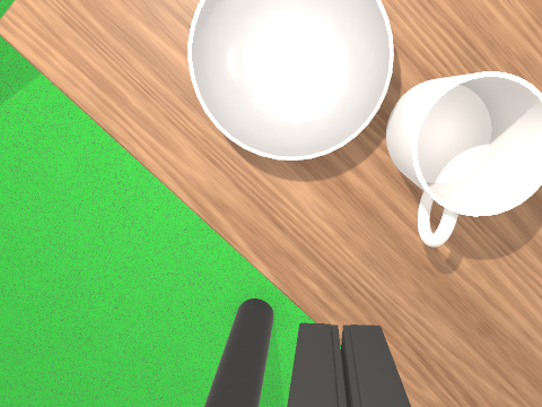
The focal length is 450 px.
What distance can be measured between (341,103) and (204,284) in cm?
80.0

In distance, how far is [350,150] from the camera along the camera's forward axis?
38.5cm

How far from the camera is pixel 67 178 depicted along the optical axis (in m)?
1.06

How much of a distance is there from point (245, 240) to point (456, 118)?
21.1 cm

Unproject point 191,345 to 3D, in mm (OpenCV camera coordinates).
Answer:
(-194, 348, 1128)

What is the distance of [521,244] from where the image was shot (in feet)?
1.28

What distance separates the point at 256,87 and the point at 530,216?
0.26 metres

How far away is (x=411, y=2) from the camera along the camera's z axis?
1.162 feet

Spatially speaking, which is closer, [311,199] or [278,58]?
[278,58]

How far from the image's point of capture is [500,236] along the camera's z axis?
0.39m

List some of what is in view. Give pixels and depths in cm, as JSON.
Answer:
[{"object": "bowl", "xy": [290, 71], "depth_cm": 37.1}, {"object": "mug", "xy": [472, 145], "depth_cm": 37.1}]

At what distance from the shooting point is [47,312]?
113.9 cm

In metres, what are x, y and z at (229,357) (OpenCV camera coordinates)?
(-0.076, 0.286, 0.847)

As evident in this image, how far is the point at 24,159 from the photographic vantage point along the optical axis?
3.460 feet

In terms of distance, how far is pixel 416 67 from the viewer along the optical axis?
0.36m

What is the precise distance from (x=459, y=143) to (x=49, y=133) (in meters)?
0.93
